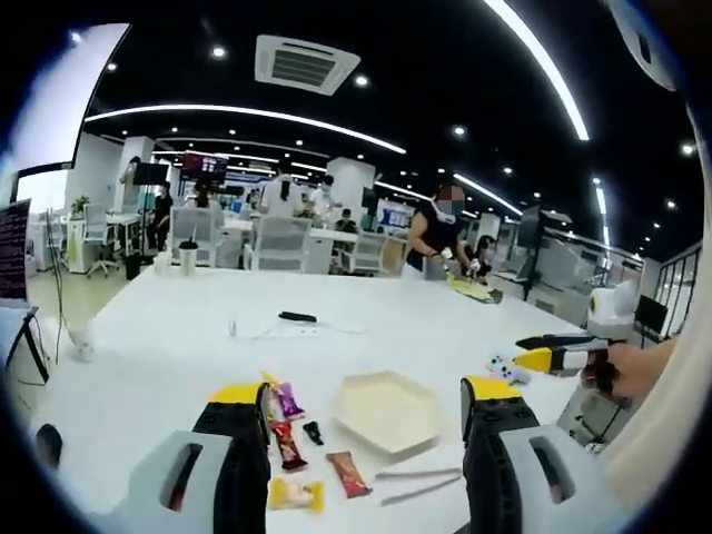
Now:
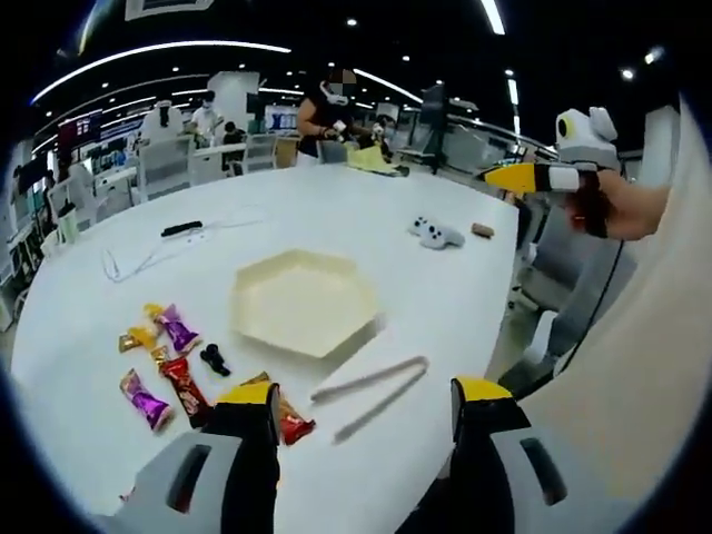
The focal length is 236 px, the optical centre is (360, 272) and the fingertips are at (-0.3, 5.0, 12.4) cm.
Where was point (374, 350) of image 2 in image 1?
[427, 458]
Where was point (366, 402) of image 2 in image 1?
[410, 487]
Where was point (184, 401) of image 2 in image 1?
[283, 450]
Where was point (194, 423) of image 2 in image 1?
[285, 465]
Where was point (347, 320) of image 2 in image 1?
[415, 433]
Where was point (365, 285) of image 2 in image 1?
[436, 411]
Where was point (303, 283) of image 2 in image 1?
[390, 396]
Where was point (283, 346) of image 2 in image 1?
[367, 438]
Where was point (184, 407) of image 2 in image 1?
[281, 454]
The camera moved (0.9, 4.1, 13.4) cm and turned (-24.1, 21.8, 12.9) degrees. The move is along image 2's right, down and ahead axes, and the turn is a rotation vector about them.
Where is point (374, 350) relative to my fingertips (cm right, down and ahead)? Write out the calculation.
In image 1: (427, 458)
Lens distortion: too large to triangulate
Depth by eye: about 28.5 cm
Right of the camera: about 1.7 cm
Down from the camera: about 9.8 cm
Offset = (right, down, depth) - fingertips = (1.7, 9.8, 28.5) - (-0.3, 5.0, 12.4) = (2.0, 4.8, 16.1) cm
Between the fingers? no
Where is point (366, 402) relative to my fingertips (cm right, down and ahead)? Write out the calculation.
In image 1: (410, 487)
Lens distortion: too large to triangulate
Depth by eye: about 22.4 cm
Right of the camera: about 0.6 cm
Down from the camera: about 13.8 cm
Offset = (right, down, depth) - fingertips = (0.6, 13.8, 22.4) - (-0.3, 5.0, 12.4) = (0.9, 8.8, 10.0) cm
Between the fingers? no
